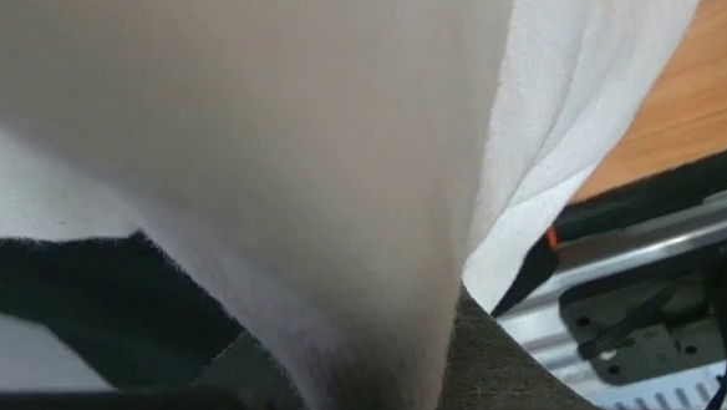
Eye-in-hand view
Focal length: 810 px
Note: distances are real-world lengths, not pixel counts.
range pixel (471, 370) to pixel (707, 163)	30.0 centimeters
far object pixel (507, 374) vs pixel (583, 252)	pixel (583, 252)
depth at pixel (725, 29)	30.2 centimeters
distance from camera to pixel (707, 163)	34.5 centimeters
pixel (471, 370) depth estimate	8.1 centimeters
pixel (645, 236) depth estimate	37.1 centimeters
